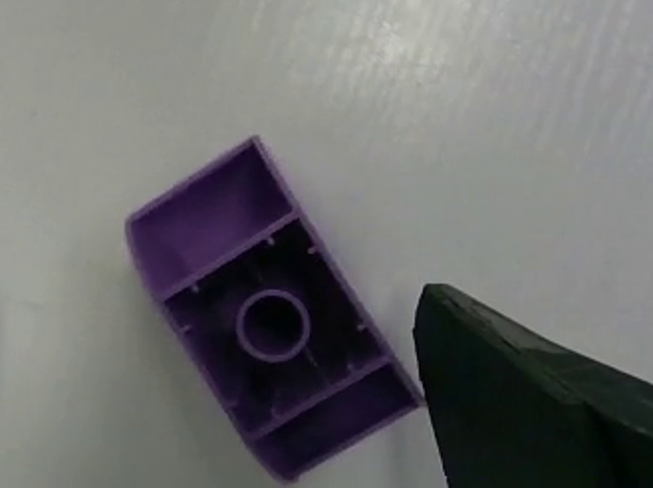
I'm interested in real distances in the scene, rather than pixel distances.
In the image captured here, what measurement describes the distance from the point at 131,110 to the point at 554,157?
9.5 cm

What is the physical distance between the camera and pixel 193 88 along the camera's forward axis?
0.576 ft

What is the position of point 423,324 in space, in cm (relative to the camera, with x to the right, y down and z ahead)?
(1.8, 1.5, 15.1)

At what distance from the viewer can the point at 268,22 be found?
0.573 ft

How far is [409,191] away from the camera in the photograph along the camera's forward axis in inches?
7.02

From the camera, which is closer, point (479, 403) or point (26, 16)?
point (479, 403)

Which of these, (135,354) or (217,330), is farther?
(135,354)

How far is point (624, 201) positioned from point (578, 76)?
1.14 inches

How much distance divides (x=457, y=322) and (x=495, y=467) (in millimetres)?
25

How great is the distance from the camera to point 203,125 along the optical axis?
0.176 meters

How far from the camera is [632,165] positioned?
0.179m

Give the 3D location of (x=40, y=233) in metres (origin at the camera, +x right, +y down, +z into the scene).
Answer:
(-0.068, -0.003, 0.177)

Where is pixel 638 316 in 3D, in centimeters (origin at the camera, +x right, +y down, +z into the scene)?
(6.7, 1.6, 18.2)

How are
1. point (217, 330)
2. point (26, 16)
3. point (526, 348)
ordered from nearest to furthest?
point (526, 348) → point (217, 330) → point (26, 16)

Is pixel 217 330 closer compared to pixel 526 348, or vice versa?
pixel 526 348

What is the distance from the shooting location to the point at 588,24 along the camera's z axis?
0.578 feet

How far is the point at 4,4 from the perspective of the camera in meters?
0.173

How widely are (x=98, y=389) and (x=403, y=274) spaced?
7.7 cm

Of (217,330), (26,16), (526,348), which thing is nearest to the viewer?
(526,348)

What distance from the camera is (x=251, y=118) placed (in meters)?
0.176

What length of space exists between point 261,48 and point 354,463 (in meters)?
0.098

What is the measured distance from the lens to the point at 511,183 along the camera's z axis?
179mm

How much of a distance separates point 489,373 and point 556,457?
22 millimetres
